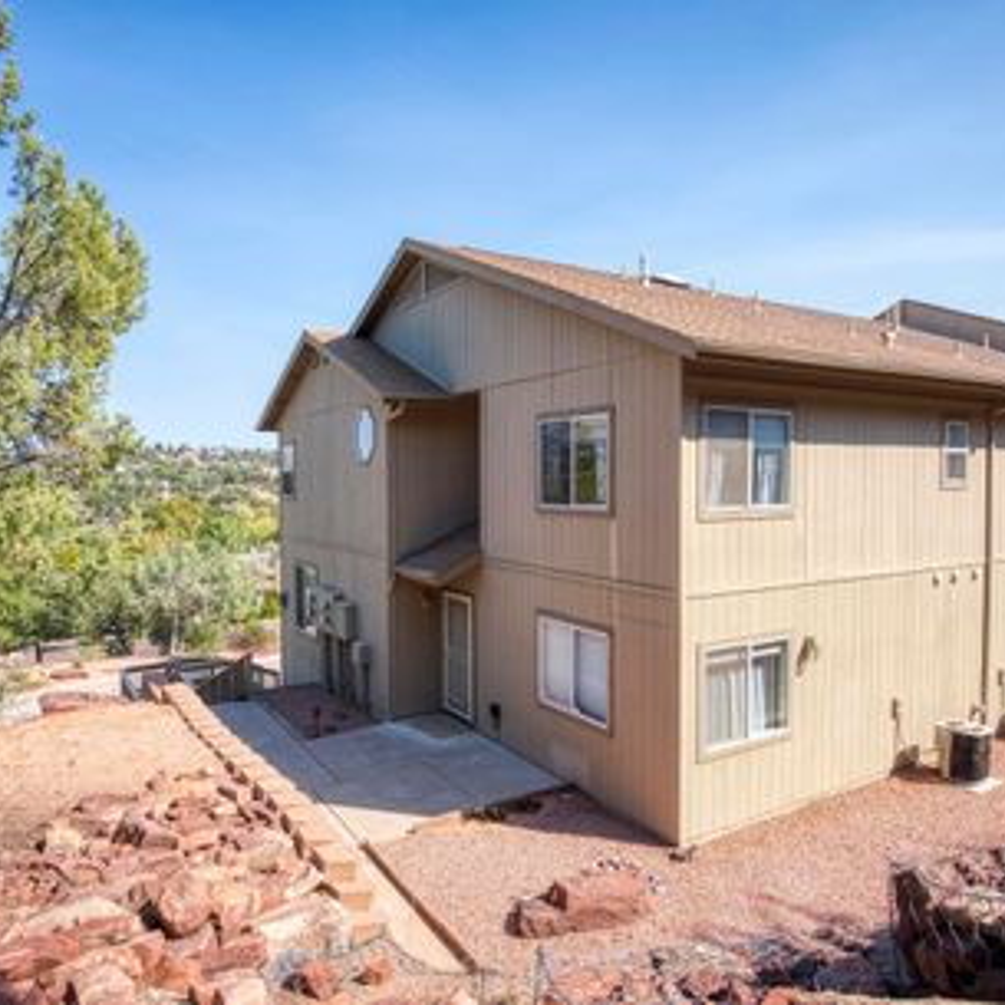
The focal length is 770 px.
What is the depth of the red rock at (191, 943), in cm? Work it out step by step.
Edges: (168, 947), (214, 931)
Real size ≈ 39.3 cm
Apparent size = √((214 - 168)² + (947 - 931)²) = 49 px
Distance = focal length · real size / apparent size = 770 · 39.3 / 49 = 617.6 cm
